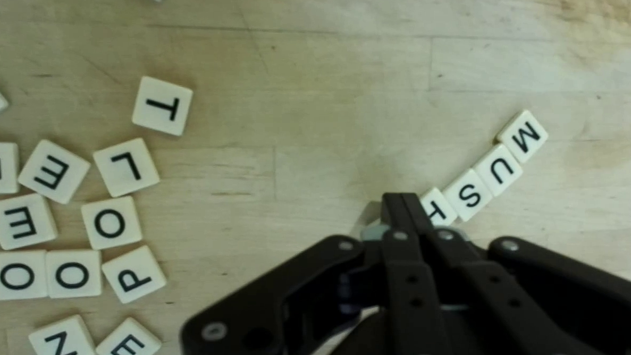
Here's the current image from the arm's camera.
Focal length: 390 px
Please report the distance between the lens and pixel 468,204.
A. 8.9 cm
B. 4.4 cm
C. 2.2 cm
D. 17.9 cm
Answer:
D
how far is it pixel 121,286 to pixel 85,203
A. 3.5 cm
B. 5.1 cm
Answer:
A
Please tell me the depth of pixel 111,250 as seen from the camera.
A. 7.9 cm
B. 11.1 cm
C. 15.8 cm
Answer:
C
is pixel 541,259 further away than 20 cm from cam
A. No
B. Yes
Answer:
A
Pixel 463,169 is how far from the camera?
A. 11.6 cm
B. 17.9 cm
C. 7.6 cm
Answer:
B
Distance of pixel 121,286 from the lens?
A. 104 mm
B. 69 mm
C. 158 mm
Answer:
C
